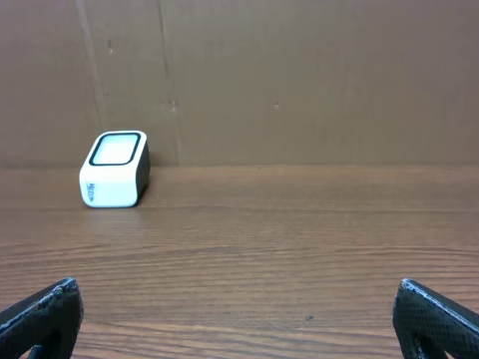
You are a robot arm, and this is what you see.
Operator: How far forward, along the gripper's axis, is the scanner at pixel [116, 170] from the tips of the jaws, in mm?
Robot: 385 mm
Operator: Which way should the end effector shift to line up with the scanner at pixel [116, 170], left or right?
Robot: left
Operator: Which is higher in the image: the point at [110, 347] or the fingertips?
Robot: the fingertips
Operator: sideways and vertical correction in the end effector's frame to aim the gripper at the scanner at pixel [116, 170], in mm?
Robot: left: 187 mm, down: 124 mm
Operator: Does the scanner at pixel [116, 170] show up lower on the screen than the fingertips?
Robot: no
